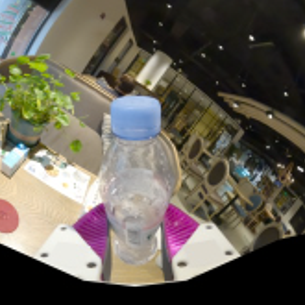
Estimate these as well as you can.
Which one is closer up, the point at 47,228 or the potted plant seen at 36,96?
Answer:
The point at 47,228 is closer.
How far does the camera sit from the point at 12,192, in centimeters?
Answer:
Roughly 27.7 centimeters.
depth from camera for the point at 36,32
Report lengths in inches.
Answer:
Around 37.9 inches.
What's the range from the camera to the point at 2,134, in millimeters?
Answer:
It's about 339 millimeters away.
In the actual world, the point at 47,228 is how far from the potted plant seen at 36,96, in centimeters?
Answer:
That's roughly 34.8 centimeters.
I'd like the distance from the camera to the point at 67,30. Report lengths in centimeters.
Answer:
Somewhere near 137.2 centimeters.
